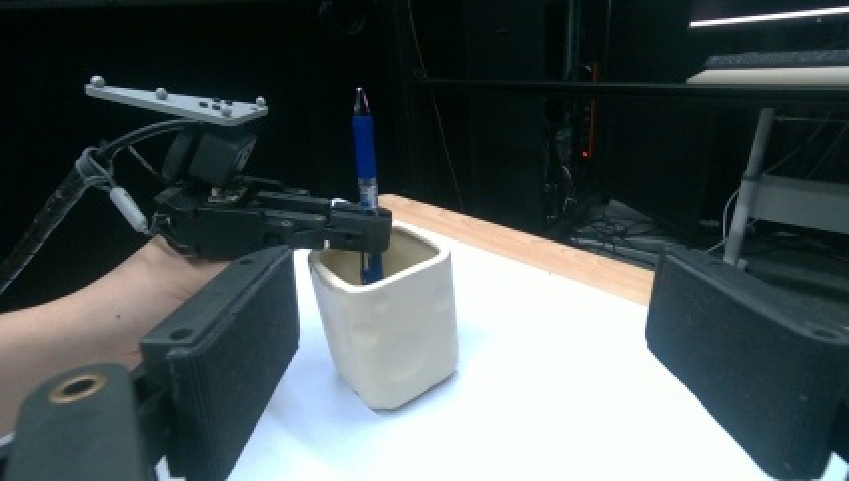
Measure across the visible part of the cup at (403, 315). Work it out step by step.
Real size ≈ 9.5 cm
Opposite edges: (328, 336), (455, 301)
Apparent size = sqrt((455 - 328)^2 + (336 - 301)^2) = 132 px
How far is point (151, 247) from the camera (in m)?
0.264
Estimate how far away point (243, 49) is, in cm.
125.0
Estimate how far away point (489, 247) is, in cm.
56.7
